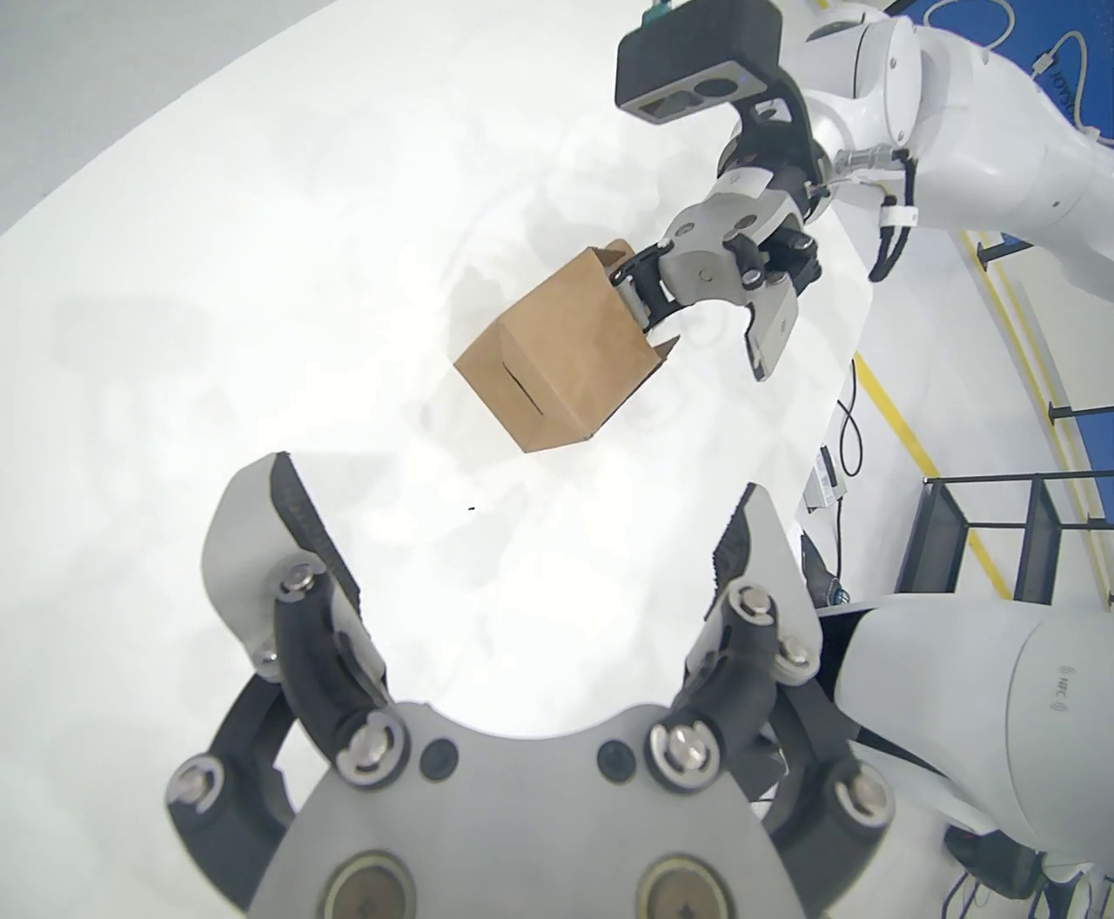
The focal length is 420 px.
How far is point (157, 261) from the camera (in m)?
0.206
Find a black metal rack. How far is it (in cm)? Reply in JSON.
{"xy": [983, 523], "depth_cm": 180.1}
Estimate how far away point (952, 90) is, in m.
0.203
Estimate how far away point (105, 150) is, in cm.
19.5
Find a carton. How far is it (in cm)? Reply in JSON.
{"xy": [557, 370], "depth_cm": 23.4}
